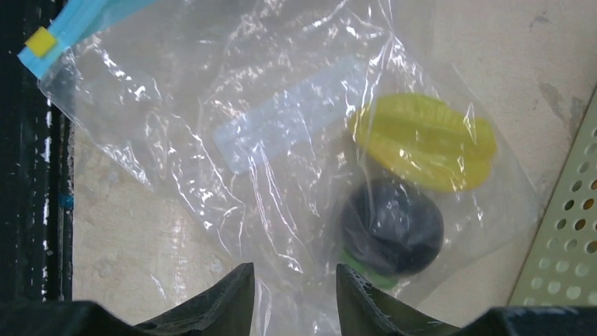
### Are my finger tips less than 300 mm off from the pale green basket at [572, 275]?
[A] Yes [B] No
[A]

